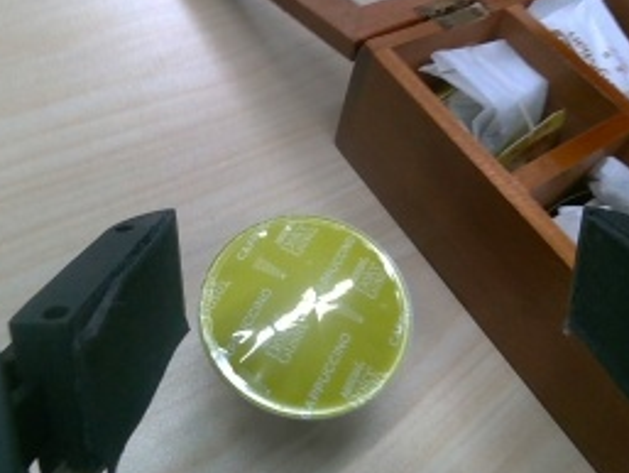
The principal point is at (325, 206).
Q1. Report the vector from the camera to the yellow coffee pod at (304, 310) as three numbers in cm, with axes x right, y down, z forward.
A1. (-0.5, 2.6, 13.2)

